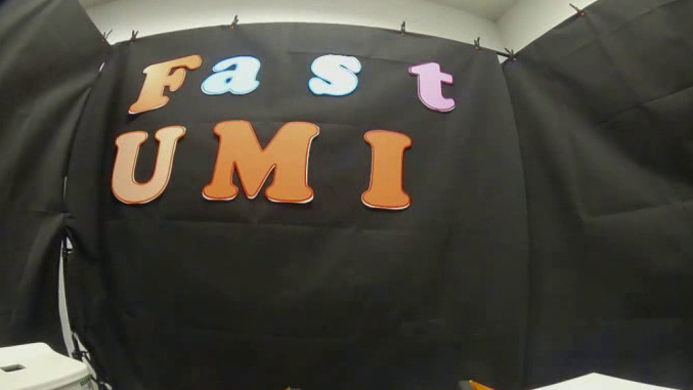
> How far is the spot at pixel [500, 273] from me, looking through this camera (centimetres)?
Depth: 101.0cm.
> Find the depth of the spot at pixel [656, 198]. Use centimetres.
I'd estimate 59.6cm.
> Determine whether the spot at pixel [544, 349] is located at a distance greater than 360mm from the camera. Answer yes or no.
yes
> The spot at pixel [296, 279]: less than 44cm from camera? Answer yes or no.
no
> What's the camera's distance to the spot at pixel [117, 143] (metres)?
Somewhere near 1.156m.
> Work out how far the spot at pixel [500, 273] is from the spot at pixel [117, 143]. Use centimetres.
164.2cm or so.
